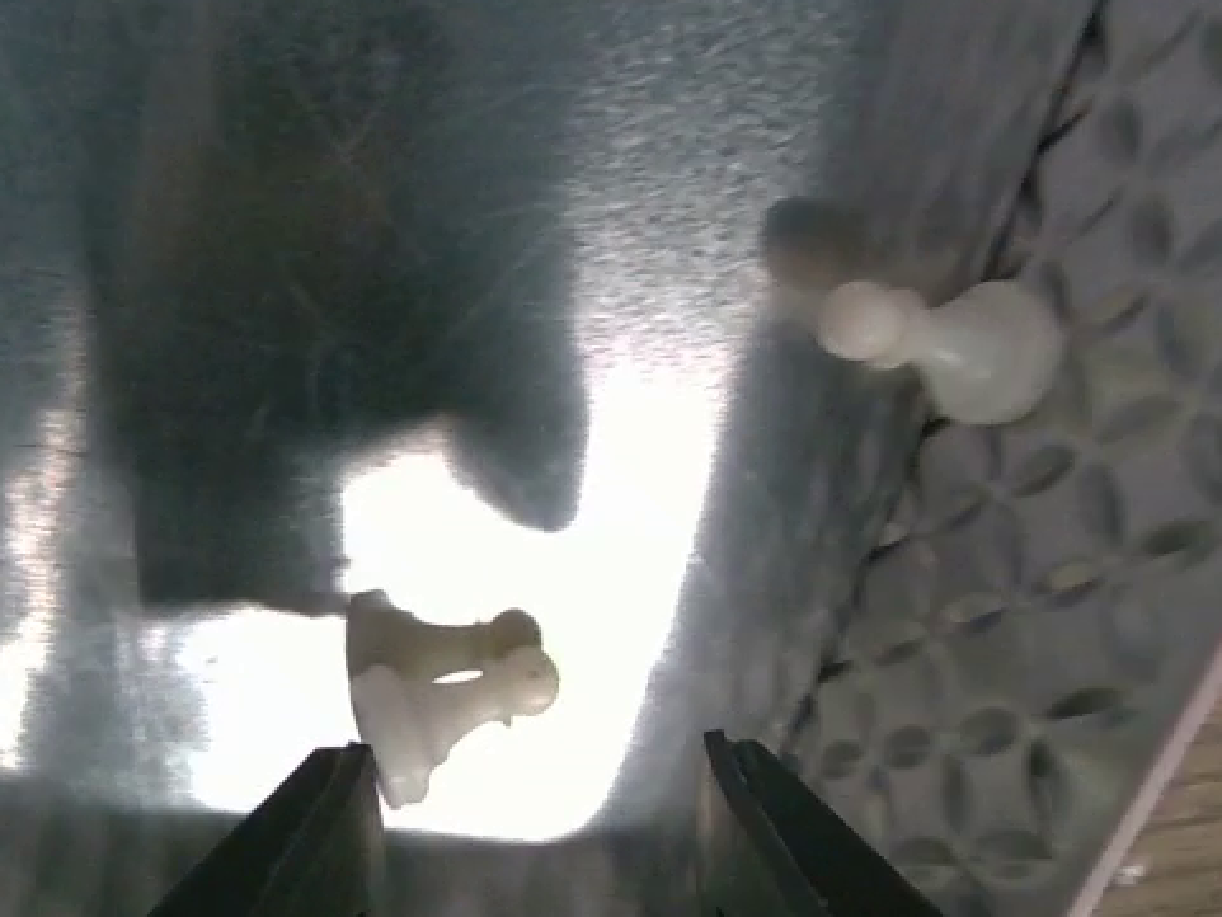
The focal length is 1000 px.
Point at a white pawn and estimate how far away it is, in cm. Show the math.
Position in the image: (989, 351)
Endpoints: (832, 353), (1063, 353)
Apparent span = 1063 − 832 = 231 px
Physical span ≈ 2.4 cm
Depth = focal length × physical span ÷ apparent span = 1000 × 2.4 ÷ 231 = 10.4 cm
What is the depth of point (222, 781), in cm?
11.8
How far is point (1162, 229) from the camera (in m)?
0.094
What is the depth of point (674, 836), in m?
0.141
